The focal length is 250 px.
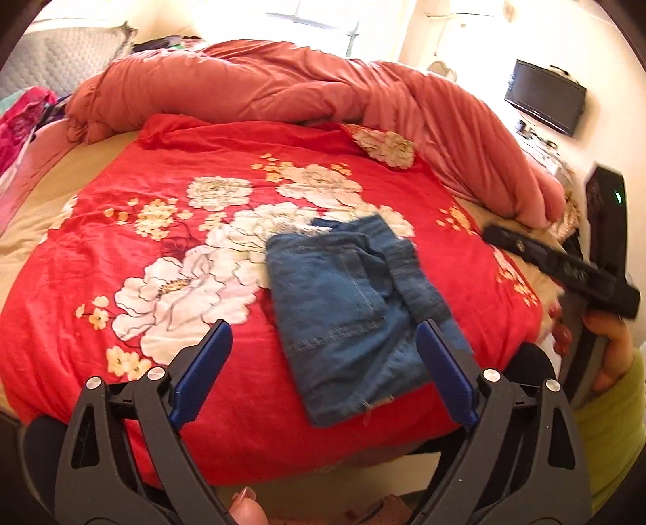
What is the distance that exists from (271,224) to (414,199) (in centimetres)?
33.2

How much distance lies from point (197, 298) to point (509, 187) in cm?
74.8

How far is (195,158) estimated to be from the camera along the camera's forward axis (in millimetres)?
441

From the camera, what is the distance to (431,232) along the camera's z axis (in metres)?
0.422

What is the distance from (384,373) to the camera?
16.5 cm

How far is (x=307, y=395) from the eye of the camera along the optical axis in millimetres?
165

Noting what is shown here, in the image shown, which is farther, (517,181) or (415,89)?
(415,89)

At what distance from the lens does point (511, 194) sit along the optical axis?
0.540 m

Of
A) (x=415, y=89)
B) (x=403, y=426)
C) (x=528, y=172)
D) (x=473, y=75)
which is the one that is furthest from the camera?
(x=473, y=75)

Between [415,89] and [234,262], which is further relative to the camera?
[415,89]

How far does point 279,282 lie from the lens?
221 mm

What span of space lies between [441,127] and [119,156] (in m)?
0.834

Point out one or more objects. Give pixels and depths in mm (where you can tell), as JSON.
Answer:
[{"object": "red flowered blanket", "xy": [202, 250], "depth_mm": 265}, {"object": "dark TV", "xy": [545, 97]}]

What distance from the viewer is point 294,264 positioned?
0.230 meters

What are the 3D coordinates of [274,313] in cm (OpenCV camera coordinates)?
(-4.4, 5.1, 22.3)

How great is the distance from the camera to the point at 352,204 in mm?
424

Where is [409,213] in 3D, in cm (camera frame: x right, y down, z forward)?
(16.9, -8.8, 45.6)

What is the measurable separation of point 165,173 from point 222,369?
0.377 metres
